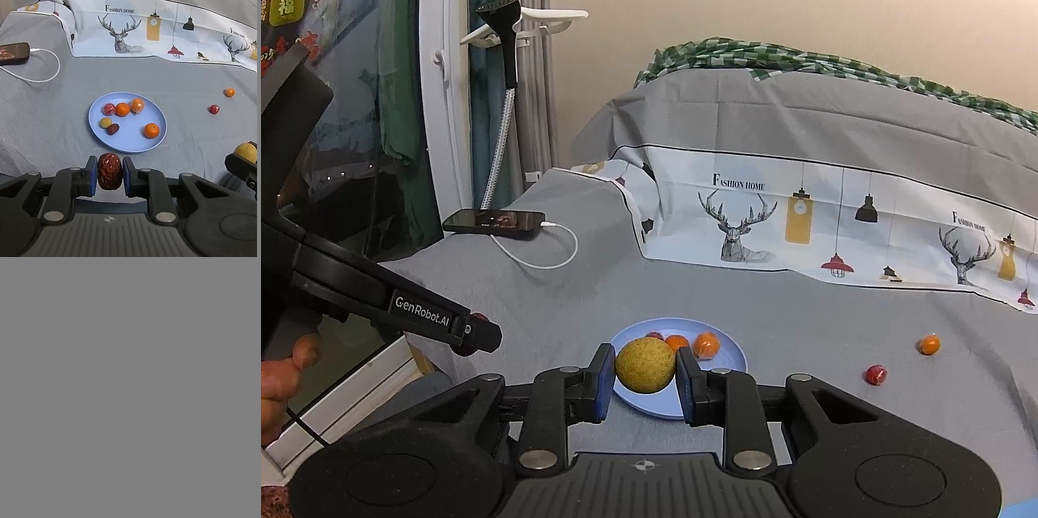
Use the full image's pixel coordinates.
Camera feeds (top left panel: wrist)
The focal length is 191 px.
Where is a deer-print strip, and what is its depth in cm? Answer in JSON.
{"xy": [124, 31], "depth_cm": 75.7}
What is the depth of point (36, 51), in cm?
38.6
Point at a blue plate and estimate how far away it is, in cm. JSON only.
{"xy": [132, 142], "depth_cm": 44.4}
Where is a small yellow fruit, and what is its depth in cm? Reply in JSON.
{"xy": [106, 122], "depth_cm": 45.3}
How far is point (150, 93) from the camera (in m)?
0.581
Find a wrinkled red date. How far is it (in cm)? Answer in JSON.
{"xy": [109, 174], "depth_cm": 12.7}
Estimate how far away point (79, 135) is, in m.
0.424
